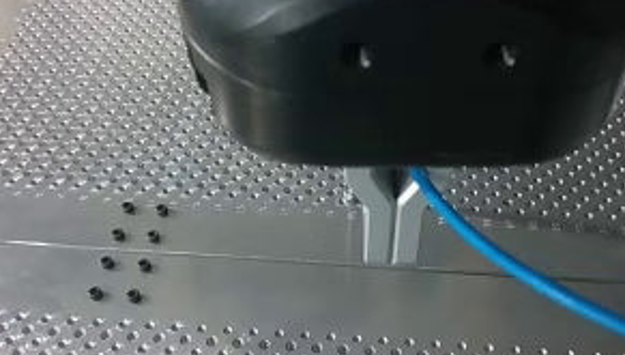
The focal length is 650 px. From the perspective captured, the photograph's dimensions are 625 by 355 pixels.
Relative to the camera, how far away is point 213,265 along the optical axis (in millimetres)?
541

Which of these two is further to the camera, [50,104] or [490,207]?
[50,104]

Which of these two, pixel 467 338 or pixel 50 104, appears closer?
pixel 467 338

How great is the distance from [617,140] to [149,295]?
1.521ft

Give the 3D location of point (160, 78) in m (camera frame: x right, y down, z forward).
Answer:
(-0.162, -0.105, 0.712)

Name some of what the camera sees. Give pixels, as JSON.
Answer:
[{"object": "cable", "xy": [568, 297]}]

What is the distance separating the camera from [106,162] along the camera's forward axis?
2.054ft

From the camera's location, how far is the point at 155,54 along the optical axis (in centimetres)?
74.0

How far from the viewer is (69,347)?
490 mm

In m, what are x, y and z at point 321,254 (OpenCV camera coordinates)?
(0.007, 0.065, 0.546)

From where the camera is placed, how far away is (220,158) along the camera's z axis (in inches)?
24.74

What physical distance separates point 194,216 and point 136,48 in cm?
26.2

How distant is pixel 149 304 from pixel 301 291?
12.0cm

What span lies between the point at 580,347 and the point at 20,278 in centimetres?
44.4

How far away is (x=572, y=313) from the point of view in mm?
502

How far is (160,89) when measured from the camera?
2.299 ft

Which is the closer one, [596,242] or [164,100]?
[596,242]

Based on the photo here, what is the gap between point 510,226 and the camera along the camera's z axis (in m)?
0.563
